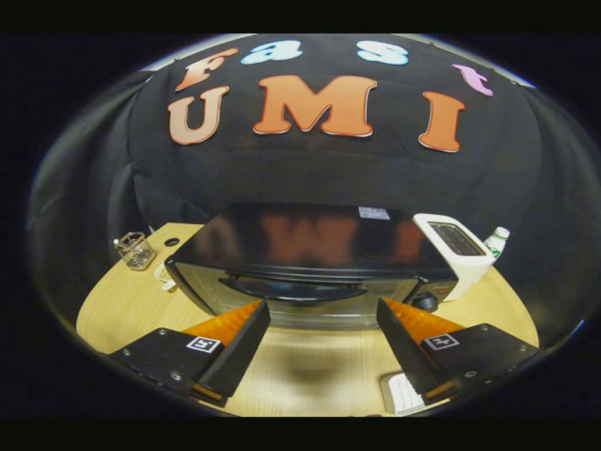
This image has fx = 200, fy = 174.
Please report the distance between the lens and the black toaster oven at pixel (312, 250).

24.6cm

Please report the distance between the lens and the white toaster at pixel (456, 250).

28.7cm

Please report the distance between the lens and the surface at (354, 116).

53.1cm

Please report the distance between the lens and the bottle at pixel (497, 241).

28.1cm

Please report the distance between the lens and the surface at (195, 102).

55.8cm

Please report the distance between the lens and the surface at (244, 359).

8.2cm

